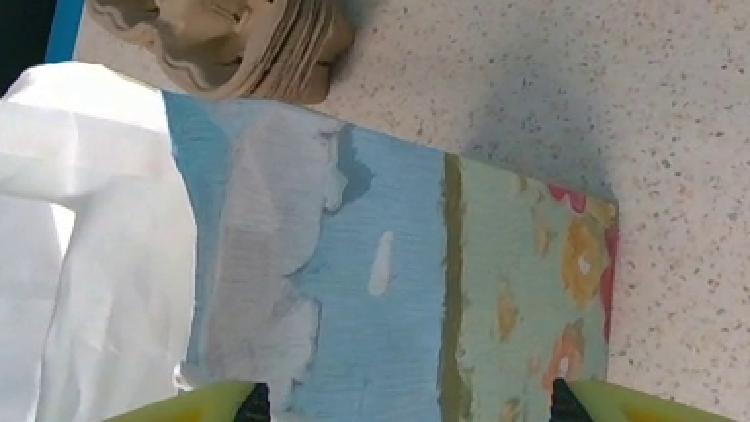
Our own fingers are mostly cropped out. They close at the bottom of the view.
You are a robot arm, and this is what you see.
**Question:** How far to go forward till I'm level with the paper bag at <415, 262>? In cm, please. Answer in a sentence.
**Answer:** To be level with the paper bag at <415, 262>, the gripper must still advance 14.0 cm.

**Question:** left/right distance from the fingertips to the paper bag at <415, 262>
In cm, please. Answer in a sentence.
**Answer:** To be in line with the paper bag at <415, 262>, the fingertips should slide 0.4 cm right.

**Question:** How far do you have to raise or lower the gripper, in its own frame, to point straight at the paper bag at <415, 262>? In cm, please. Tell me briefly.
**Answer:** It's 7.8 cm down.

